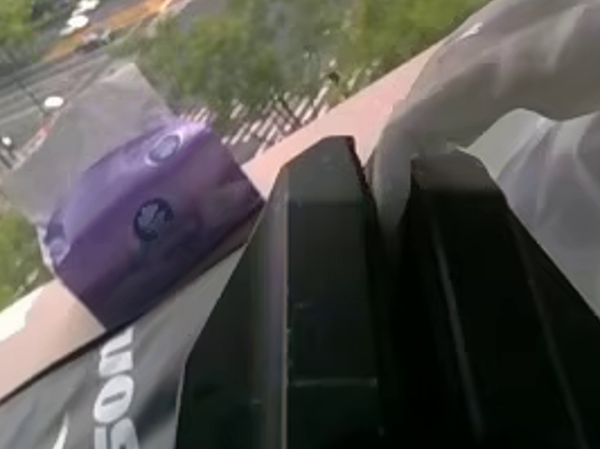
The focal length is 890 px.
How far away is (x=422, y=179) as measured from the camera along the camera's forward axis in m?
0.083

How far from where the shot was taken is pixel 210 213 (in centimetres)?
46.9

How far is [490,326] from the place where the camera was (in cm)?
6.9

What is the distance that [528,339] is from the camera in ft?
0.225

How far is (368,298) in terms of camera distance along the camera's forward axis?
0.069m

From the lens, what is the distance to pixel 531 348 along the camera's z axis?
0.068 metres

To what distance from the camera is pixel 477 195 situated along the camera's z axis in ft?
0.269

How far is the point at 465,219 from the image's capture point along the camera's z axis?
7.8 cm
